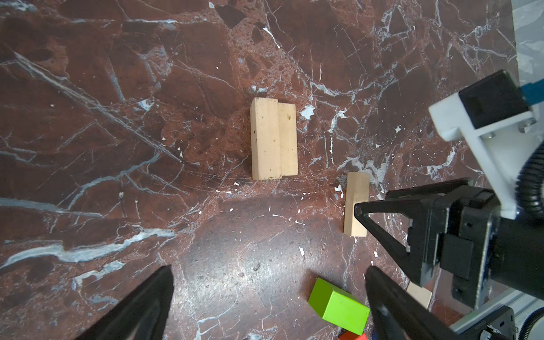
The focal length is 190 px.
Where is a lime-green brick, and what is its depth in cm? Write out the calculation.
Pixel: (337, 306)
Edge pixels: (311, 293), (366, 321)
Span in pixels = sqrt((366 - 311)^2 + (321 - 293)^2) = 62 px
Real span ≈ 6.8 cm
Depth = focal length * real span / span in pixels = 190 * 6.8 / 62 = 20.8 cm
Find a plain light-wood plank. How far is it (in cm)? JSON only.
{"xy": [286, 109], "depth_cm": 21.2}
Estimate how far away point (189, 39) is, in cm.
19.4
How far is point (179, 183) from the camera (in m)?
0.19
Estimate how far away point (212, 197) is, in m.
0.20
